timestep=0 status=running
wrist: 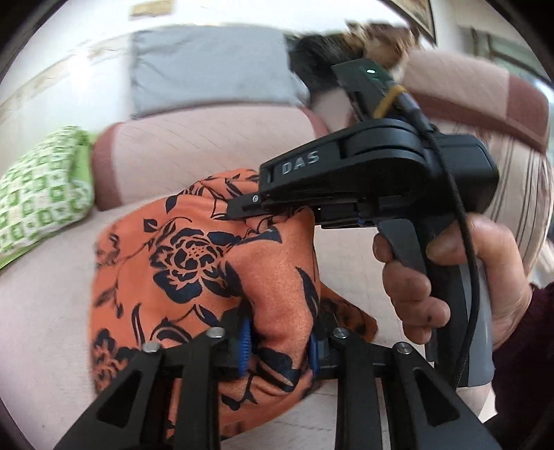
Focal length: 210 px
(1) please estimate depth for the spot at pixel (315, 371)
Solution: Roughly 6.8 centimeters.
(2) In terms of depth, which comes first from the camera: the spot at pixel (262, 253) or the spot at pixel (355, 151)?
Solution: The spot at pixel (355, 151) sits closer.
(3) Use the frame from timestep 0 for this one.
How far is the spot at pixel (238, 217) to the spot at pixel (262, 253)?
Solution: Looks like 5.8 centimeters.
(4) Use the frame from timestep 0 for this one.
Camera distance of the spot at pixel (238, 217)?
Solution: 14.3 centimeters.
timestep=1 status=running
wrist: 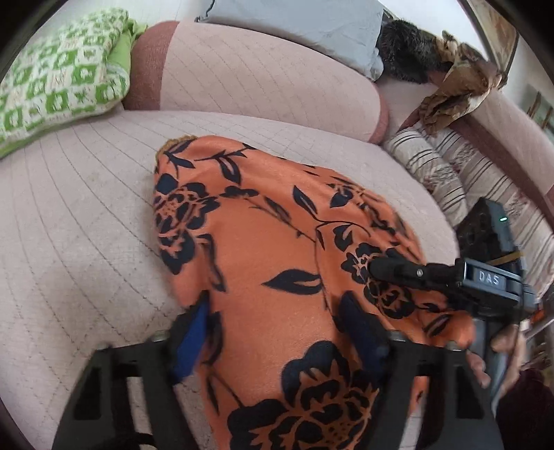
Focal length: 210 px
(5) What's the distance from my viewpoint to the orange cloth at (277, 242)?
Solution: That's 11.5 centimeters.
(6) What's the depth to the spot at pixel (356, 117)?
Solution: Looks like 52.9 centimeters.
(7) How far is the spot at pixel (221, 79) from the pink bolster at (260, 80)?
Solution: The distance is about 8.7 centimeters.
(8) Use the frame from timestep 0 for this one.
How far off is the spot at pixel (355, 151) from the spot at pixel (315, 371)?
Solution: ~8.1 centimeters
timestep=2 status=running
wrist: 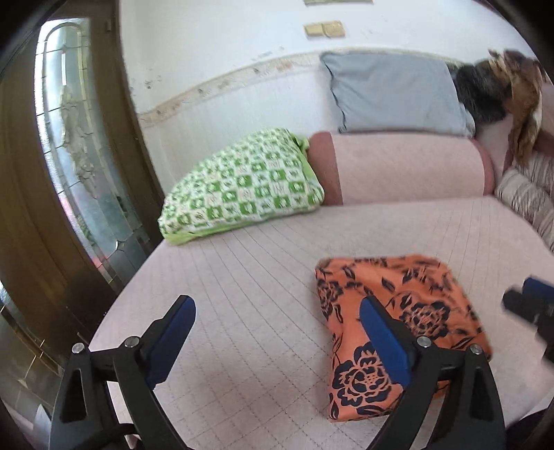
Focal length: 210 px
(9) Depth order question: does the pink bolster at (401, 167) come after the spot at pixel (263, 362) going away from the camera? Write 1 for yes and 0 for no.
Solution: 1
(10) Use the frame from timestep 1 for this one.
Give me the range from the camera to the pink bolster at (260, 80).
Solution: Estimated at 37.4 centimeters.
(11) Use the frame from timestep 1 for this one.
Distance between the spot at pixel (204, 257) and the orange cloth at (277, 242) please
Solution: I'd say 3.9 centimeters.
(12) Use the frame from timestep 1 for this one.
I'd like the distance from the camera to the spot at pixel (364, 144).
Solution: Maybe 56.0 centimeters.
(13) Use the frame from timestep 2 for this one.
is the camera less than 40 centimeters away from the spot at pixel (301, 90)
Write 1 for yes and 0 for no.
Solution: 0
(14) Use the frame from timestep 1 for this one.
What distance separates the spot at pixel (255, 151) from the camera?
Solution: Around 15.5 centimeters.
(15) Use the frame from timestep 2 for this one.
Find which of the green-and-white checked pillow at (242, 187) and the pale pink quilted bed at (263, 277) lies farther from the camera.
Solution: The green-and-white checked pillow is the farther one.
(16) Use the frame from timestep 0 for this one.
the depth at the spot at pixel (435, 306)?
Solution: 7.5 centimeters from the camera.
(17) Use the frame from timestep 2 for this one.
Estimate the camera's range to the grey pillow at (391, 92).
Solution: That's 58.1 centimeters.
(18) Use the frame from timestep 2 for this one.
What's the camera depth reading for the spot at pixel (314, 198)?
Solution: Estimated at 60.0 centimeters.
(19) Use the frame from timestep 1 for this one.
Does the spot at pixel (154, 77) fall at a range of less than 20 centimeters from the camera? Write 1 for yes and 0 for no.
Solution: 0
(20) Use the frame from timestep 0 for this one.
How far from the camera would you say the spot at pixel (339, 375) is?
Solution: Maybe 6.6 centimeters.
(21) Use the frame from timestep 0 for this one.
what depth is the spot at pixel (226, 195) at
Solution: 16.9 centimeters or so.
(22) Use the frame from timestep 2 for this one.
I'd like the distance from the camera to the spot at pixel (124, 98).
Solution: That's 74.2 centimeters.
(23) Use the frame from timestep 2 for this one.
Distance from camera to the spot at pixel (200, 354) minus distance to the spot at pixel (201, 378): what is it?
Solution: 4.1 centimeters.
